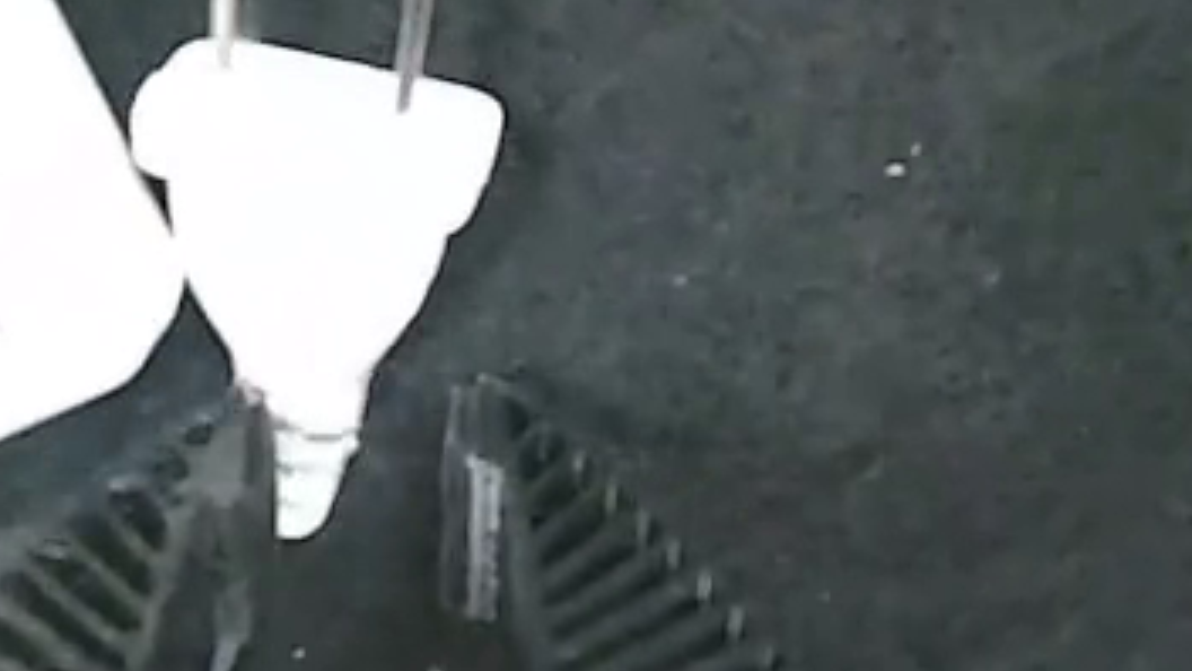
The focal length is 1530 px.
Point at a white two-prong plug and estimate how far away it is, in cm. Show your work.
Location: (323, 177)
Endpoints: (133, 132), (443, 259)
Span in the image = √((443 - 133)² + (259 - 132)²) = 335 px
Real span ≈ 2.5 cm
Distance from the camera = focal length · real span / span in the image = 1530 · 2.5 / 335 = 11.4 cm
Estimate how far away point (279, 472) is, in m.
0.125
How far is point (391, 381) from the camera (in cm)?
12.2
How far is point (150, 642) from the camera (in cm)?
10.0
